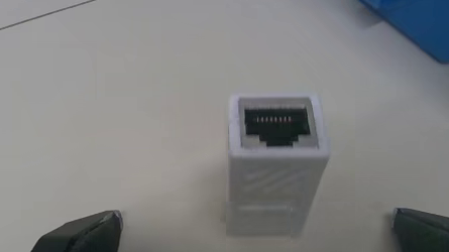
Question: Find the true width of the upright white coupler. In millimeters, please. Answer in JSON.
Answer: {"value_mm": 20}

